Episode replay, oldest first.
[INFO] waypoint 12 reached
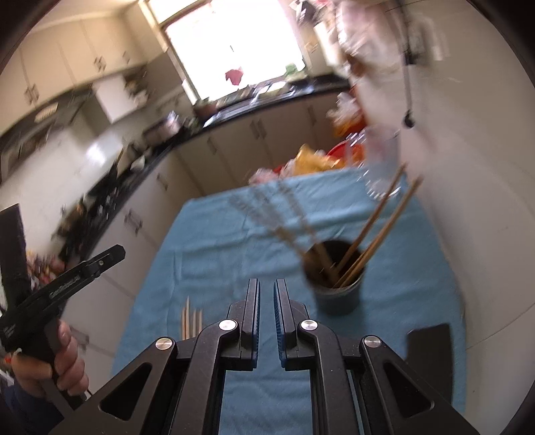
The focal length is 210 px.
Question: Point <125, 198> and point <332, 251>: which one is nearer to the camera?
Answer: point <332, 251>

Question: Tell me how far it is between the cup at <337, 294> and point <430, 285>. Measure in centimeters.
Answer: 18.9

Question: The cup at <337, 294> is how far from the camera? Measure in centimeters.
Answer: 22.3

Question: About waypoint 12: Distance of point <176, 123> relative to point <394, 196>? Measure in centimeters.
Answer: 172.3

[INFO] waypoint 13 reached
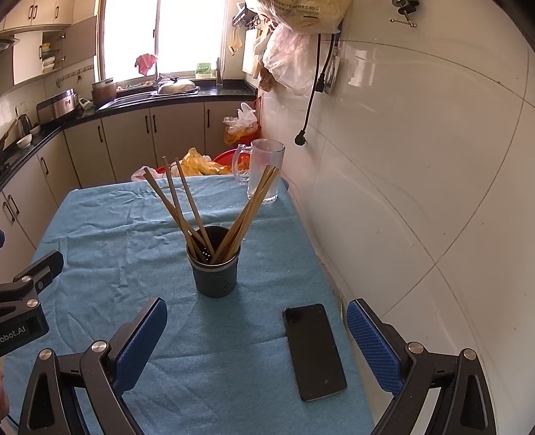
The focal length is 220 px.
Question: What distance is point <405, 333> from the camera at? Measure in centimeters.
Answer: 33.0

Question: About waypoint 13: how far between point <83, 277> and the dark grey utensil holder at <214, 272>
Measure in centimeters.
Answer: 30.6

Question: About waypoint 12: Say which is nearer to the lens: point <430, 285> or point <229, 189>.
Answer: point <430, 285>

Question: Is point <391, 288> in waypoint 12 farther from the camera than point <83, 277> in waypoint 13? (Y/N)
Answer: N.

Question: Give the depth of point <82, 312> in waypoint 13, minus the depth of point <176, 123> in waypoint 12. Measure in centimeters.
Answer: -119.9

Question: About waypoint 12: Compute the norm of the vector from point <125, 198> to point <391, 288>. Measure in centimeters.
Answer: 133.8

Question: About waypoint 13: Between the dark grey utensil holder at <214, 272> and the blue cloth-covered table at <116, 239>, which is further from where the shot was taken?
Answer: blue cloth-covered table

